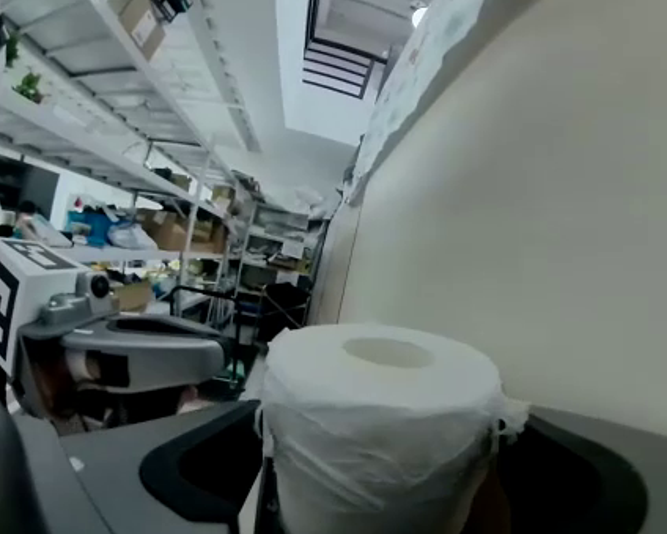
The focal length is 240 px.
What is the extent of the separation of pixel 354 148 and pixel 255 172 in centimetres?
162.9

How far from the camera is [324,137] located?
2.54 metres

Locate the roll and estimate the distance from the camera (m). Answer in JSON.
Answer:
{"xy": [375, 445], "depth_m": 0.056}

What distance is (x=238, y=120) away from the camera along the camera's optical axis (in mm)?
2899

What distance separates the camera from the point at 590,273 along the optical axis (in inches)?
2.40

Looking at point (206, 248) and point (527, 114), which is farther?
point (206, 248)

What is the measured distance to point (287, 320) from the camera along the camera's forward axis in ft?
8.34

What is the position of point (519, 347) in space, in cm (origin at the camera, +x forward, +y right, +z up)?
(8.7, 8.7, -3.7)

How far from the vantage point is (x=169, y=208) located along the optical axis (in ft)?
6.21

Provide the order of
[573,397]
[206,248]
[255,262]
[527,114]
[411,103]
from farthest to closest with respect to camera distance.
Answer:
[255,262]
[206,248]
[411,103]
[527,114]
[573,397]

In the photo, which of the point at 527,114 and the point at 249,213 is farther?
the point at 249,213

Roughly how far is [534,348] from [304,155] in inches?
133.31

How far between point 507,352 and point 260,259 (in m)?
3.55

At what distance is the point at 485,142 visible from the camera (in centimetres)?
15.0

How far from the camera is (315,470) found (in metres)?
0.06

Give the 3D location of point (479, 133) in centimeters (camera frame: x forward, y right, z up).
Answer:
(15.9, 11.3, 11.2)

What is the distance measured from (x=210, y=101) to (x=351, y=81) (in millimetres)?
1762

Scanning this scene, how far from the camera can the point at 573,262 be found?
0.07 meters
